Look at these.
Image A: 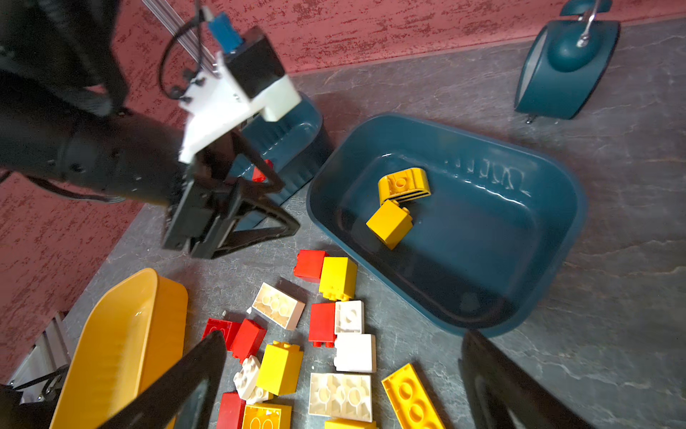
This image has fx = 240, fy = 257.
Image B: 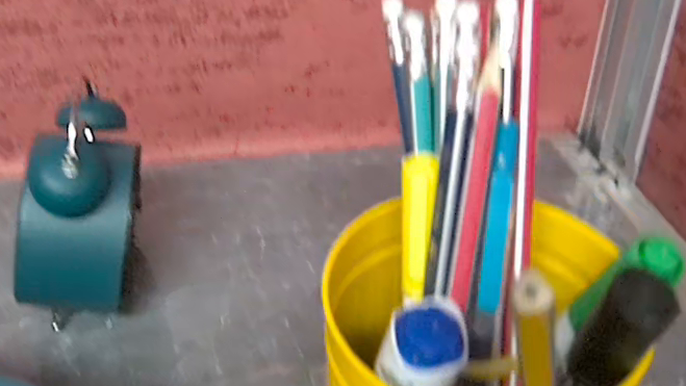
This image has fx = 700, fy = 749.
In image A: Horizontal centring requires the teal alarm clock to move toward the left.
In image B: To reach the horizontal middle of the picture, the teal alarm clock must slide right.
